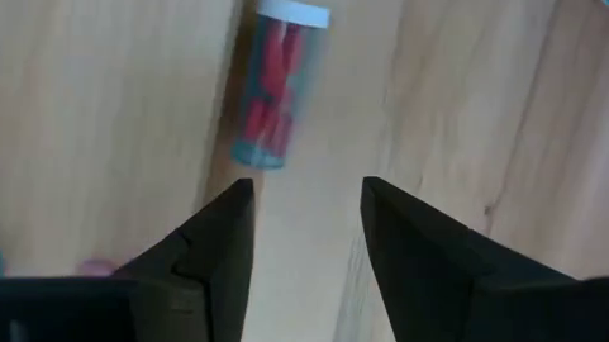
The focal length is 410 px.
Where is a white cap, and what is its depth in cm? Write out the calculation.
Location: (298, 13)
Endpoints: (259, 3), (328, 20)
Size in the image = √((328 - 259)² + (20 - 3)²) = 71 px
Physical size ≈ 2.7 cm
Distance from the camera = focal length × physical size / size in the image = 410 × 2.7 / 71 = 15.6 cm
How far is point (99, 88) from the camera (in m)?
0.128
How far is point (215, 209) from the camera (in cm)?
8.5
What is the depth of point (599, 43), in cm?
15.1
